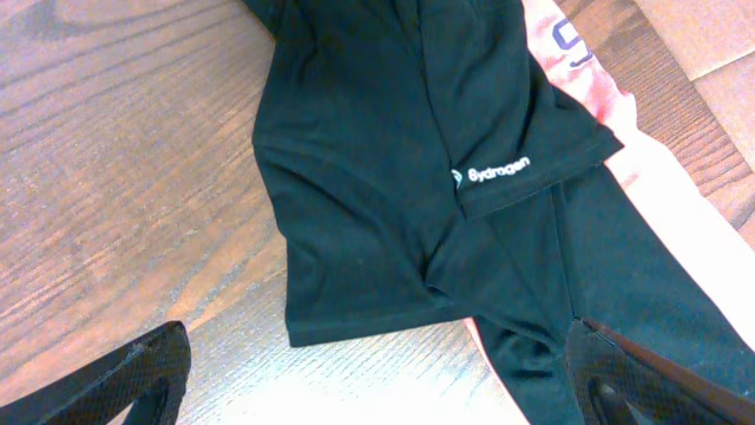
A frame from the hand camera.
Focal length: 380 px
### With 40 cm more along my pointing direction, would I still be short of the small white logo seen at (478, 176)? Write 1 for yes and 0 for no.
0

### With 9 cm more along my pointing direction, would I still be short of the pink-red garment seen at (706, 246)? Write 1 for yes and 0 for no.
1

### The small white logo seen at (478, 176), left or right of the fingertips, and how much? Use cm.
8.1 cm right

